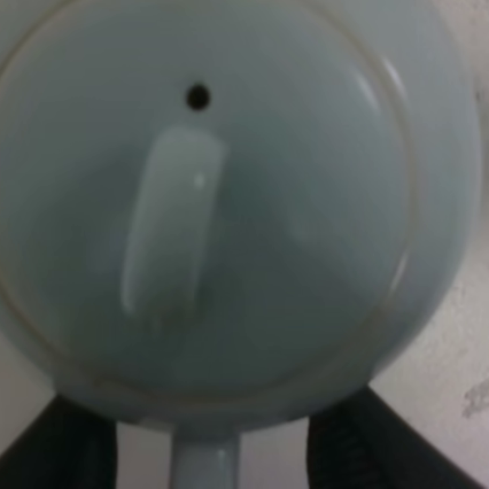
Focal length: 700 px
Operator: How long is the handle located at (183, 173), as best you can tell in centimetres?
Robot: 2.0
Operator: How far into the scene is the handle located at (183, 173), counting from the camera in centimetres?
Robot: 6.9
